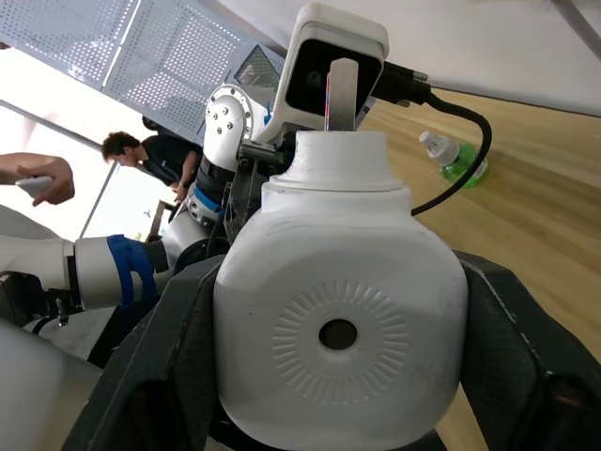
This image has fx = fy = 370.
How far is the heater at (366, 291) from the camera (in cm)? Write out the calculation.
Physical size ≈ 5.5 cm
Edges: (215, 291), (467, 291)
Size in the image = 467 - 215 = 252 px
Depth = focal length · physical size / size in the image = 370 · 5.5 / 252 = 8.1 cm
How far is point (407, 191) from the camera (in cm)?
8.3
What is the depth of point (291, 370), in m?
0.081
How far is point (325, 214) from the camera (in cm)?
7.8
